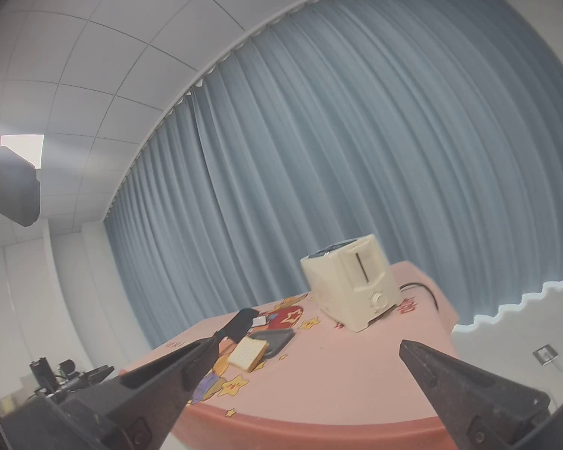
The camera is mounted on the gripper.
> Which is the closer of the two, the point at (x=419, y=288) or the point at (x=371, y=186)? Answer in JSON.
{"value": "point at (x=419, y=288)"}
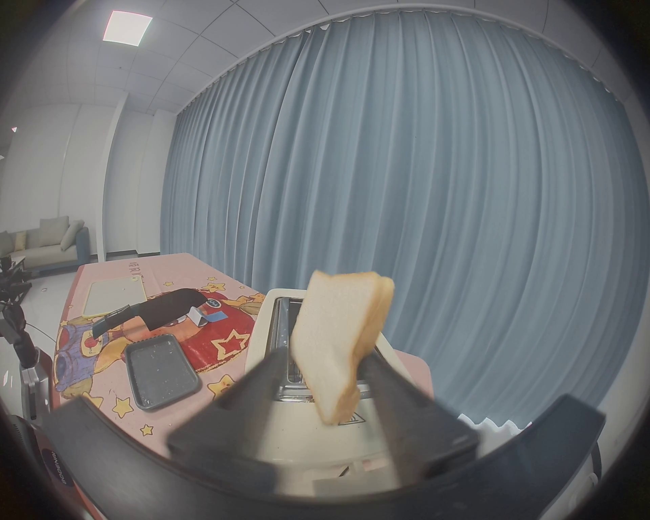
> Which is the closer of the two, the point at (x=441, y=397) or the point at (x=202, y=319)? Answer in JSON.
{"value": "point at (x=202, y=319)"}
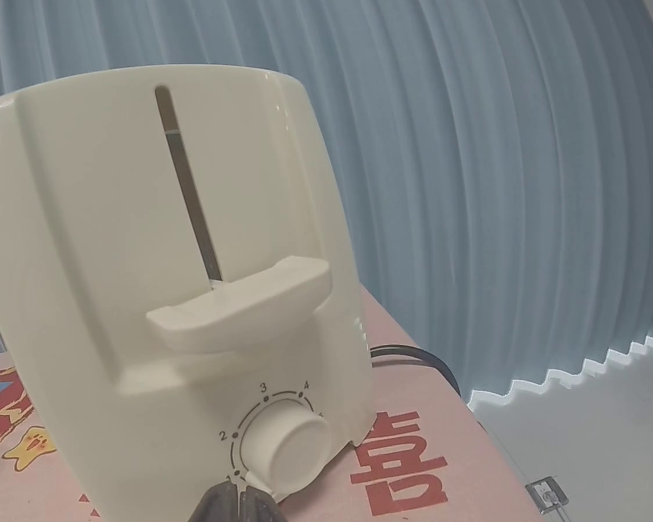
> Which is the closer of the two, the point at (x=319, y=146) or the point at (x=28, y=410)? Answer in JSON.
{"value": "point at (x=319, y=146)"}
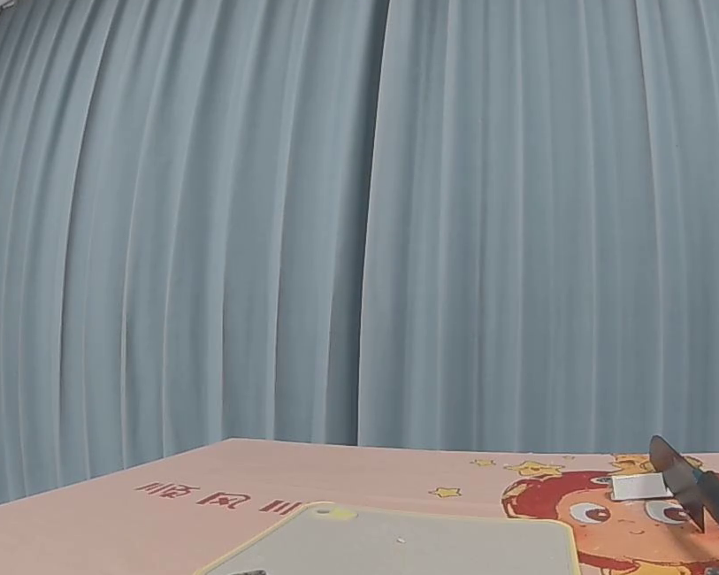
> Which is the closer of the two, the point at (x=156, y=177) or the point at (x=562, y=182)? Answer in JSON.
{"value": "point at (x=562, y=182)"}
